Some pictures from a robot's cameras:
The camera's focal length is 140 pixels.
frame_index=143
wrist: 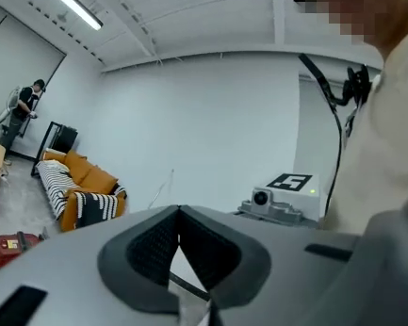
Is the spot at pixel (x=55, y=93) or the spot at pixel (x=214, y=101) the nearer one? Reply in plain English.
Looks like the spot at pixel (x=214, y=101).
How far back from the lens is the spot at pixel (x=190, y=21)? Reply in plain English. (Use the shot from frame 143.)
1.32 m, roughly.
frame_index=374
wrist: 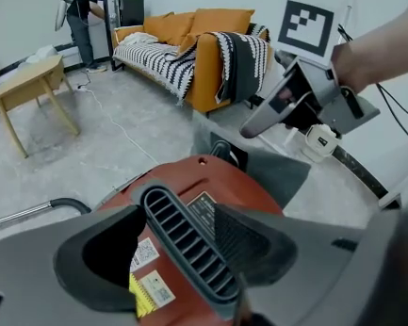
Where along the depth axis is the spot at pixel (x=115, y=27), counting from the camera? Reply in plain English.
Its depth is about 1.14 m.
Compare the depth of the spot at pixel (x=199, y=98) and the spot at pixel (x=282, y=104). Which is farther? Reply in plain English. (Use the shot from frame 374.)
The spot at pixel (x=199, y=98) is the farther one.
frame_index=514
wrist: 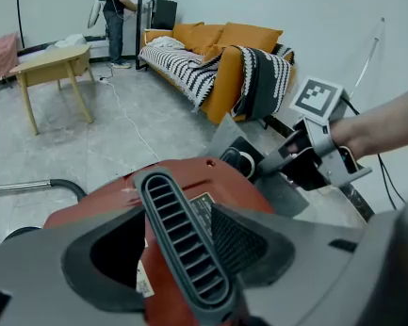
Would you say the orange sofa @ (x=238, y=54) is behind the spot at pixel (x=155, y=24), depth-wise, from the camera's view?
no
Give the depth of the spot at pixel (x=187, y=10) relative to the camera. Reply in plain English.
The depth is 1.38 m.
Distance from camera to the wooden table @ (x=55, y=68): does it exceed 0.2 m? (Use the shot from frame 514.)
yes
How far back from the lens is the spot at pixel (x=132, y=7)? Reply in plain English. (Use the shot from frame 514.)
About 1.08 m.
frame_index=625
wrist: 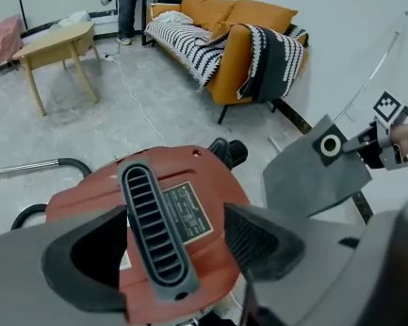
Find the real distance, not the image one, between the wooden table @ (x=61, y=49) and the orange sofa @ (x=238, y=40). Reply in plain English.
Straight line: 0.91 m.
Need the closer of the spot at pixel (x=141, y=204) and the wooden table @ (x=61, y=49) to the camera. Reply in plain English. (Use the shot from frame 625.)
The spot at pixel (x=141, y=204), by the look of it.
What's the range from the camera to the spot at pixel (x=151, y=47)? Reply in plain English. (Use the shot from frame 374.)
0.92 m, roughly.
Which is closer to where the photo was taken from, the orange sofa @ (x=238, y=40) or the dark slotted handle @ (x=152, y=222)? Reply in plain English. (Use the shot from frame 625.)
It's the dark slotted handle.
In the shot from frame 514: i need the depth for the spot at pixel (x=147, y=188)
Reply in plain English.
It's roughly 0.10 m from the lens.
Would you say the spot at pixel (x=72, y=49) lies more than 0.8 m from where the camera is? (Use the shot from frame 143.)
yes
